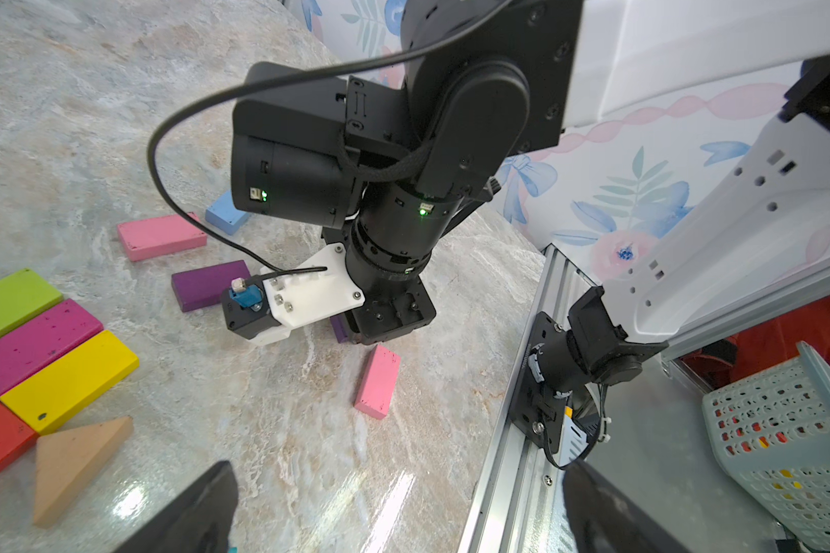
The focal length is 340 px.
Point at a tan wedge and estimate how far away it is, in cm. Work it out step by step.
Location: (73, 456)
Edges: (41, 436), (92, 479)
Size in pixels = sqrt((92 - 41)^2 + (479 - 436)^2) = 67 px
Physical size: about 3.5 cm
Depth = focal length * physical size / size in pixels = 340 * 3.5 / 67 = 17.8 cm
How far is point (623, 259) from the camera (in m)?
0.640
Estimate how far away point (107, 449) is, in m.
0.204
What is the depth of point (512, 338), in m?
0.476
